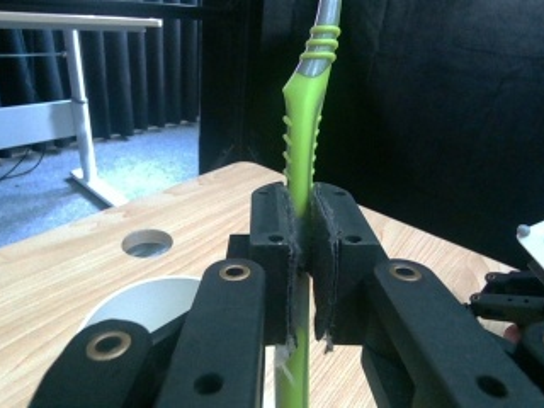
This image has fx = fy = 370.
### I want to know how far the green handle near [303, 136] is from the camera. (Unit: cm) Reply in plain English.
The distance from the camera to the green handle near [303, 136] is 10.0 cm.

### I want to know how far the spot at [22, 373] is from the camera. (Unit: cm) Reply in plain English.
The distance from the camera to the spot at [22, 373] is 23.2 cm.

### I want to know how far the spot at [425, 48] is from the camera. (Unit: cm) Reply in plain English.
The distance from the camera to the spot at [425, 48] is 79.0 cm.

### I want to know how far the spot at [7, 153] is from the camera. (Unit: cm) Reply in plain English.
The distance from the camera to the spot at [7, 153] is 177.6 cm.

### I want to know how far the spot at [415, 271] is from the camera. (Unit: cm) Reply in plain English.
The distance from the camera to the spot at [415, 271] is 7.4 cm.

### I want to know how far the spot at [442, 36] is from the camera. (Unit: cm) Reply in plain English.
The distance from the camera to the spot at [442, 36] is 76.6 cm.

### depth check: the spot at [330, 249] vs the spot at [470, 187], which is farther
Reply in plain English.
Between the spot at [330, 249] and the spot at [470, 187], the one lying at greater depth is the spot at [470, 187].

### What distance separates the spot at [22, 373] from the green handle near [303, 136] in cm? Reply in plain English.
As the crow flies, the spot at [22, 373] to the green handle near [303, 136] is 24.9 cm.

